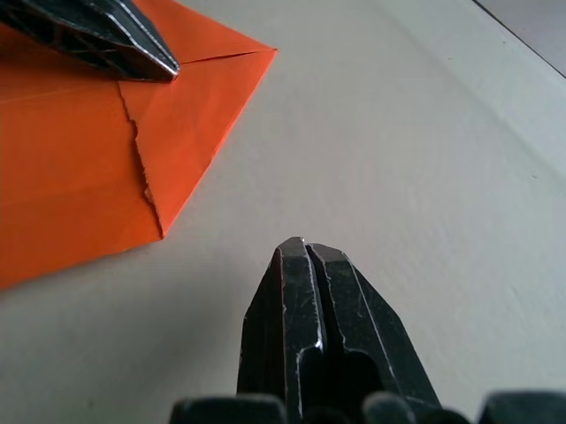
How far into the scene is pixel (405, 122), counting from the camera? about 153 millimeters
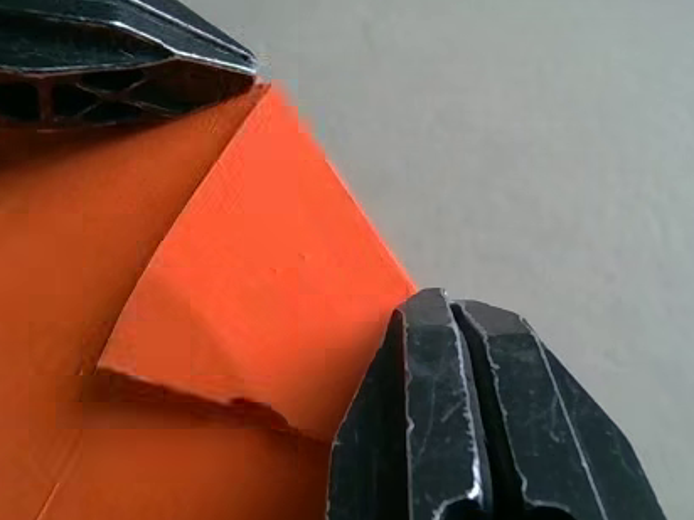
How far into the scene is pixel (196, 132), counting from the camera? about 131 millimeters
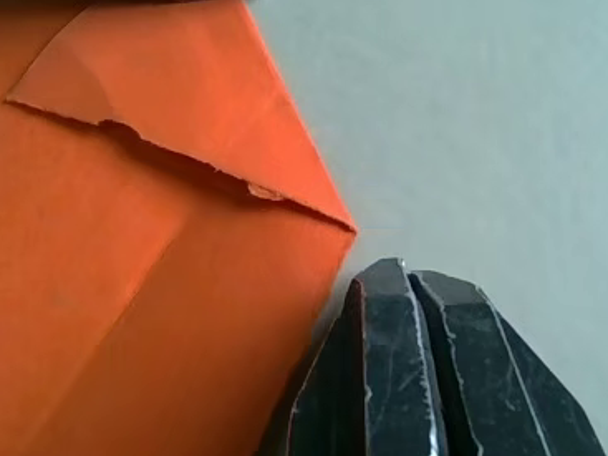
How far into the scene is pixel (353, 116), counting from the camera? about 122 millimeters
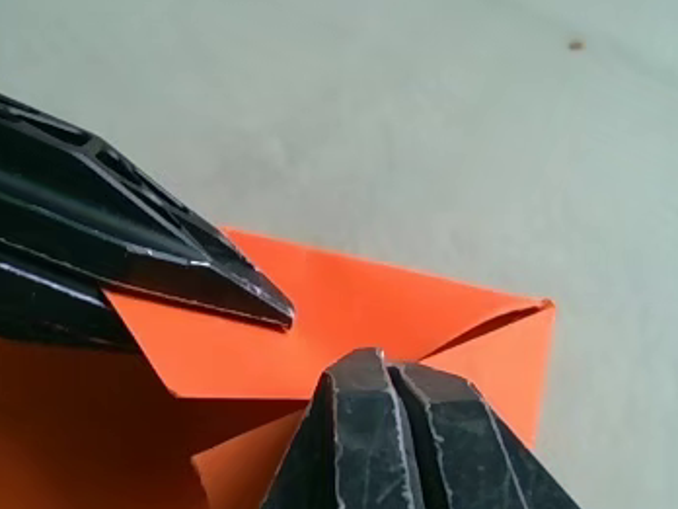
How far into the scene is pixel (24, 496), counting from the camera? about 123 millimeters
